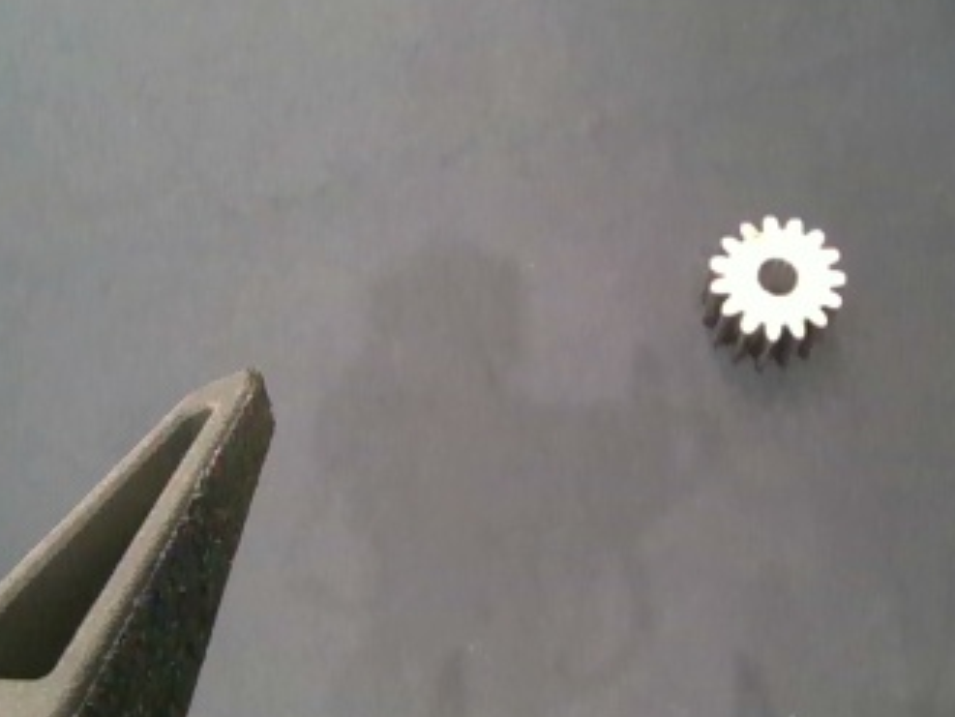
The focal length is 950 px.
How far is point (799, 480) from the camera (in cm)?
36.5
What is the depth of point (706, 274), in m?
0.389
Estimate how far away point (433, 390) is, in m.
0.378
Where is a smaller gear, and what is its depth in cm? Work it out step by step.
Location: (773, 285)
Endpoints: (733, 343), (811, 230)
Size in the image = √((811 - 733)² + (343 - 230)²) = 137 px
Actual size ≈ 5.2 cm
Depth = focal length · actual size / size in the image = 950 · 5.2 / 137 = 36.1 cm
